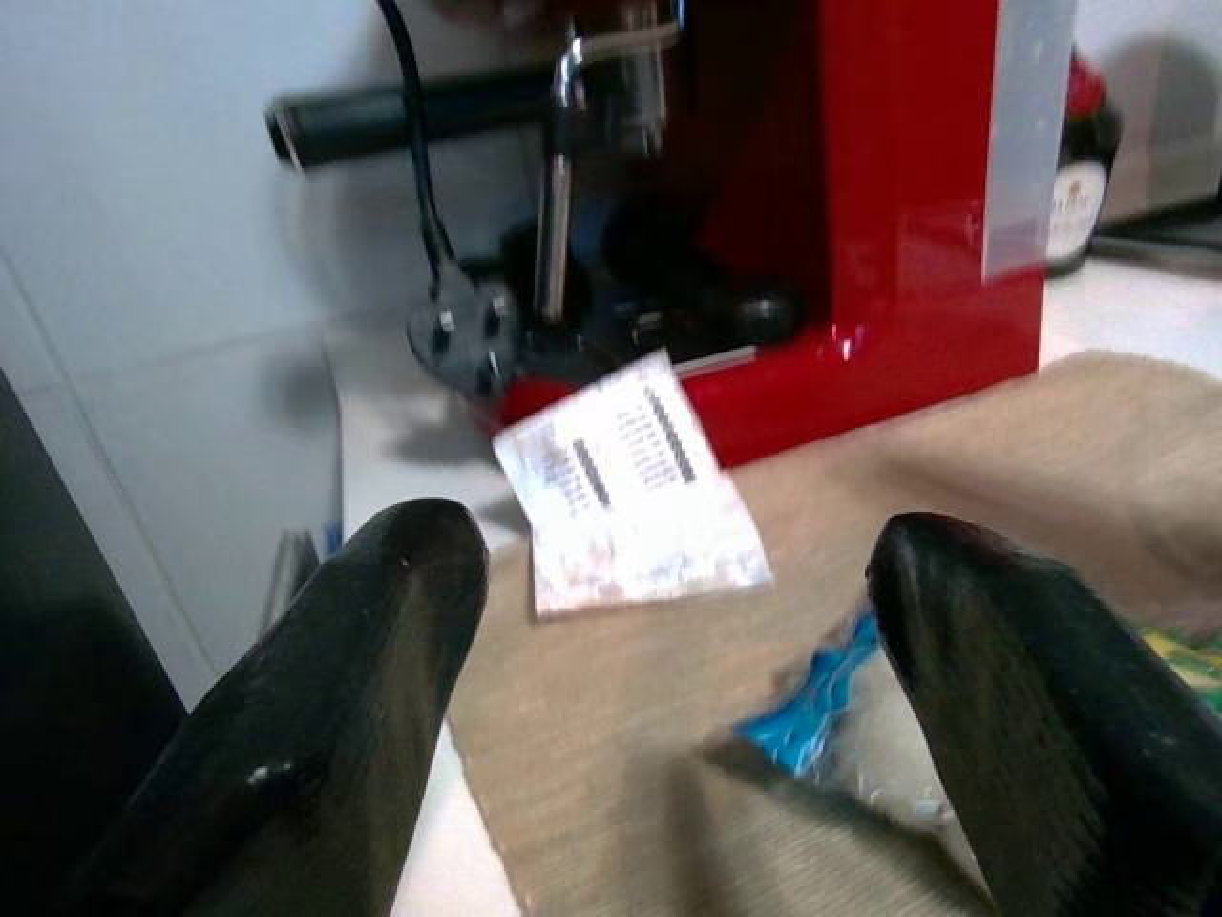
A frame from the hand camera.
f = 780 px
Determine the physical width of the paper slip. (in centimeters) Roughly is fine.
7 centimeters
